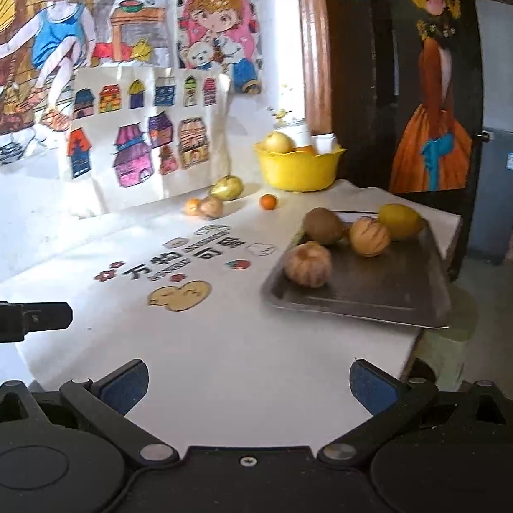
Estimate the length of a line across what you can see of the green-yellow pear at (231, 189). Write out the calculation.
Physical size: about 5.8 cm
Edge pixels: (216, 182), (241, 194)
Size in pixels = sqrt((241 - 216)^2 + (194 - 182)^2) = 28 px
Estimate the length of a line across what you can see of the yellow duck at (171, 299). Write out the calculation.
Physical size: about 7.1 cm
Edge pixels: (148, 304), (210, 291)
Size in pixels = sqrt((210 - 148)^2 + (304 - 291)^2) = 63 px
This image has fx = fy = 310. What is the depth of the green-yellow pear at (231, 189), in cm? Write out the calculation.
Distance = focal length * physical size / size in pixels = 310 * 5.8 / 28 = 64.2 cm
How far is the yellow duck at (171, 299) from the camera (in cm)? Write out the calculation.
Distance = focal length * physical size / size in pixels = 310 * 7.1 / 63 = 34.9 cm
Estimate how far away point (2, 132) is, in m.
0.304
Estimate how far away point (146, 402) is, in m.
0.216
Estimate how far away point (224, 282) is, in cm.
36.2
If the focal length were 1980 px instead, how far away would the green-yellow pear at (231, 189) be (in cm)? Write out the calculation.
Distance = focal length * physical size / size in pixels = 1980 * 5.8 / 28 = 410.1 cm
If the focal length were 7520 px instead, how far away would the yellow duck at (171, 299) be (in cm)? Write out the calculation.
Distance = focal length * physical size / size in pixels = 7520 * 7.1 / 63 = 847.5 cm
